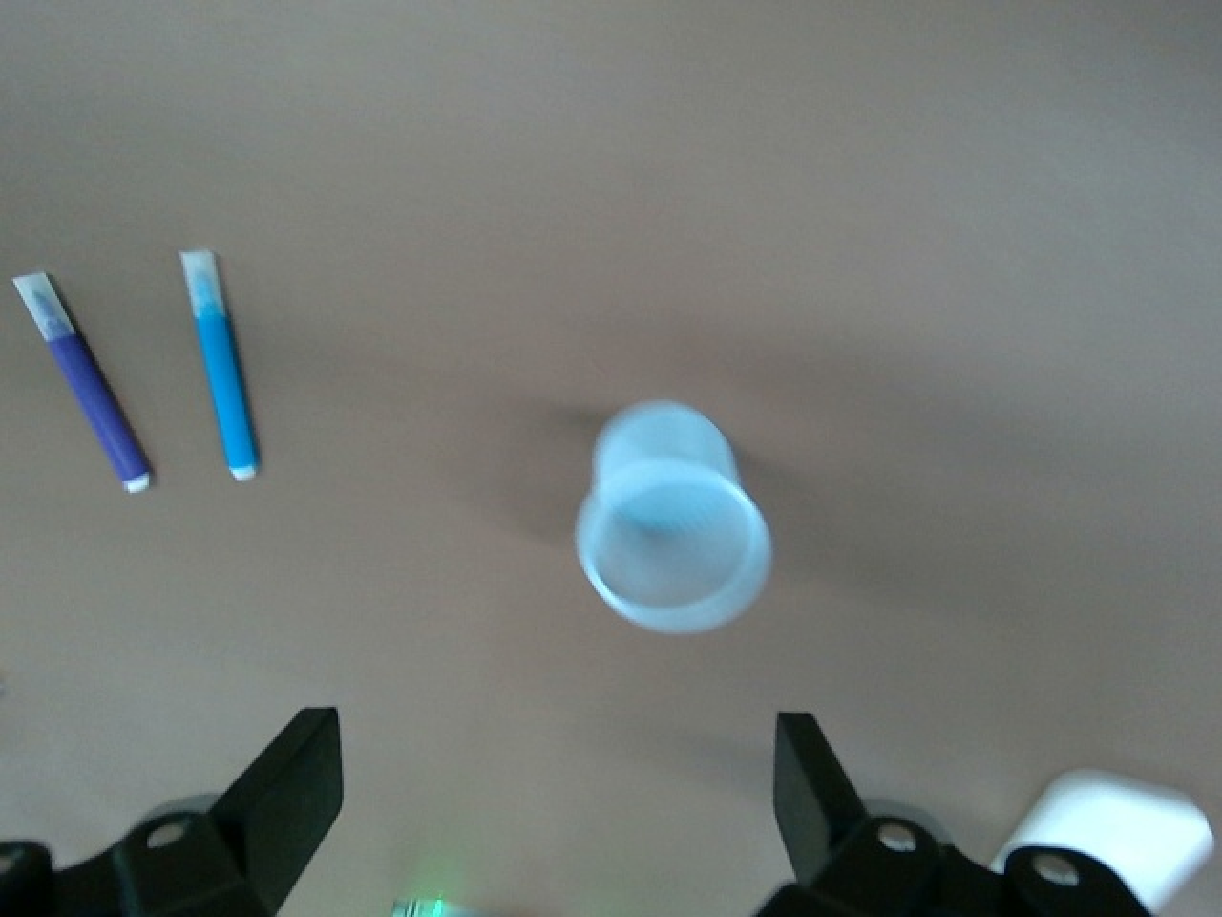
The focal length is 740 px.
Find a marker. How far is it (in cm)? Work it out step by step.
Location: (69, 352)
Opposite edges: (29, 275), (144, 490)
Span in the image = √((144 − 29)² + (490 − 275)²) = 244 px
Real span ≈ 13.3 cm
Depth = focal length × real span / span in the image = 740 × 13.3 / 244 = 40.3 cm
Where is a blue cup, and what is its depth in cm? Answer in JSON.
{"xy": [673, 535], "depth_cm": 44.5}
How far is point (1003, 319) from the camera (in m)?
0.406
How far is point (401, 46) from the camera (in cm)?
35.8
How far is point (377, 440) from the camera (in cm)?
44.2
